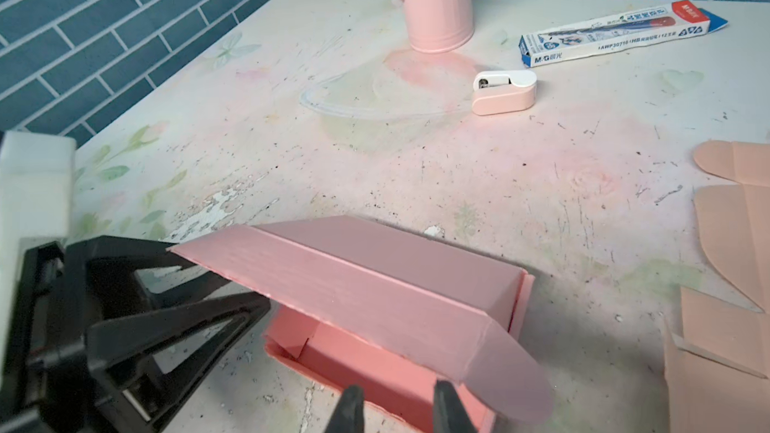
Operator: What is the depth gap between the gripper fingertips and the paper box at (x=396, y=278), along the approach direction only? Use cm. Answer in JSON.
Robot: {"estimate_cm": 7.3}
